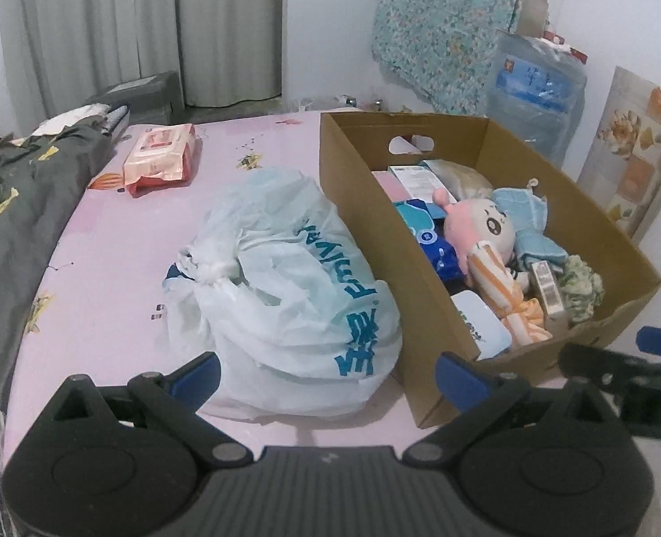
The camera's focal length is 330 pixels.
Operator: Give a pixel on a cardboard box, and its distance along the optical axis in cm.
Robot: column 352, row 187, 33.5 cm
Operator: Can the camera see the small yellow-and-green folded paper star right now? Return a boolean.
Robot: False
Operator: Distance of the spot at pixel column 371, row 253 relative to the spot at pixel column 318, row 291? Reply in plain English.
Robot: Just about 10.0 cm.
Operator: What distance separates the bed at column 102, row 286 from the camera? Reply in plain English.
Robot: 32.2 cm.
